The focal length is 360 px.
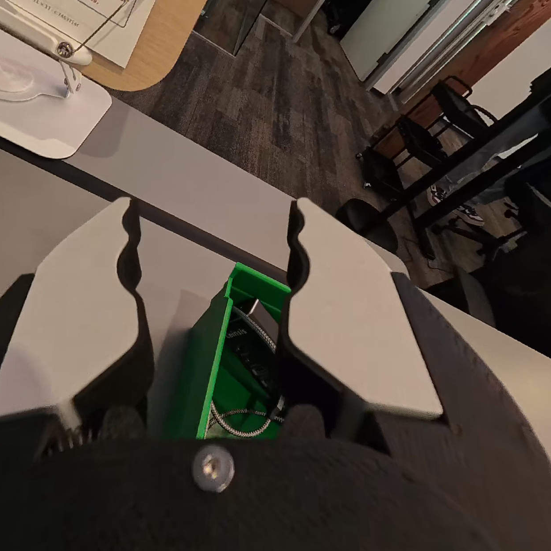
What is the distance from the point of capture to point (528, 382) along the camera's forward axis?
30.83 inches

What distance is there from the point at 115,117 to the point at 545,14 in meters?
2.847

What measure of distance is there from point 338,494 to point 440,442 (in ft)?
0.070

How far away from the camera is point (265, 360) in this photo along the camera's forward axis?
313mm

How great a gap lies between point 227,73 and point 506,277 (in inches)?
78.04

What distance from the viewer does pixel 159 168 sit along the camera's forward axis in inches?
16.84

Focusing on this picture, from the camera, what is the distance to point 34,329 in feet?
0.233

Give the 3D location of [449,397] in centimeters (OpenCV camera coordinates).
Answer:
(2.9, 2.0, 7.3)

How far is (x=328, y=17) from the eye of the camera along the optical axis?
4.563 m

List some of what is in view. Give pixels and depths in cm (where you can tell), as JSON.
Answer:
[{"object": "dark hub", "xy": [253, 351], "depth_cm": 31.0}, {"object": "green box", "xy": [209, 360], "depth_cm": 24.7}, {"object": "braided cable", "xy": [237, 420]}]

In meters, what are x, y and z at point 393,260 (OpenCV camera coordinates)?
(0.198, -0.035, 0.667)

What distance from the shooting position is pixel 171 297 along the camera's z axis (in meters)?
0.355

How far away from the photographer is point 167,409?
30.6 cm

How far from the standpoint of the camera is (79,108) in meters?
0.386
